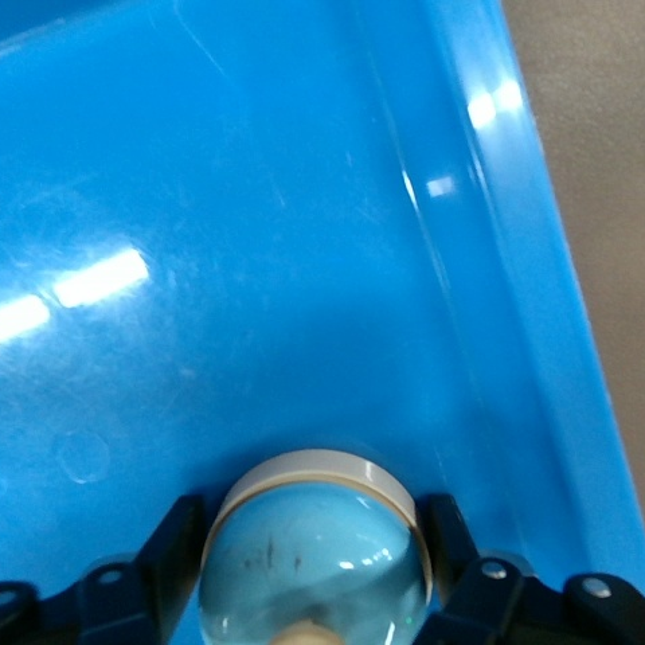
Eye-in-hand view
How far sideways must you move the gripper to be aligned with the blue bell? right by 0.4 cm
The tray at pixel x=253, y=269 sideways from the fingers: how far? left by 1.5 cm
